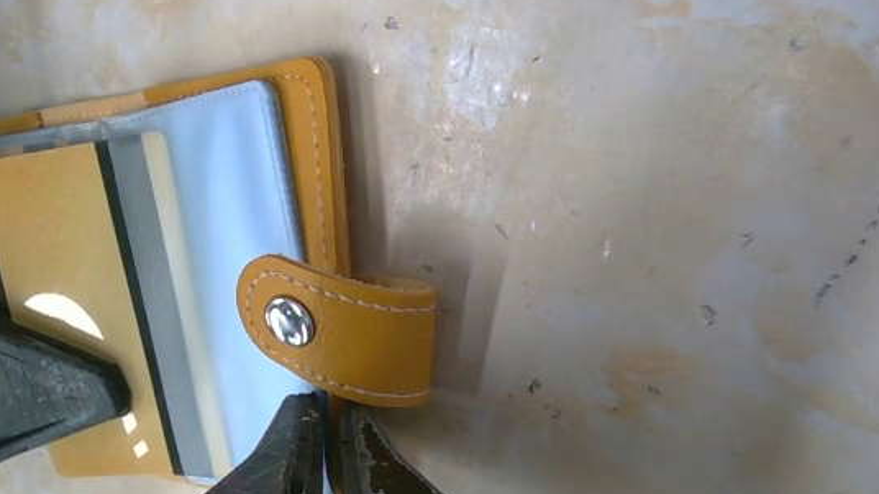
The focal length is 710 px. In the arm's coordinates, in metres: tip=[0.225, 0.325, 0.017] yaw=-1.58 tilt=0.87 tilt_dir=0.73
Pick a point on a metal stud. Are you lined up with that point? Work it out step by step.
Metal stud: at (286, 314)
Going straight down, the gripper lands at: (348, 400)
Error right in the picture ≈ -0.003 m
Error up in the picture ≈ 0.022 m
Picture right, in the arm's axes = (cos(yaw), sin(yaw)) = (cos(-1.58), sin(-1.58)) = (-0.009, -1.000)
Picture up, in the arm's axes = (-sin(yaw), cos(yaw)) = (1.000, -0.009)
Move = error right * picture right + error up * picture up = -0.003 * (-0.009, -1.000) + 0.022 * (1.000, -0.009) = (0.022, 0.003) m
Target = tip + move = (0.225, 0.325) + (0.022, 0.003) = (0.247, 0.328) m
Distance to move = sqrt(0.022^2 + 0.003^2) = 0.022 m
Lined up (within 0.02 m)? 0.022 >= 0.02, so no
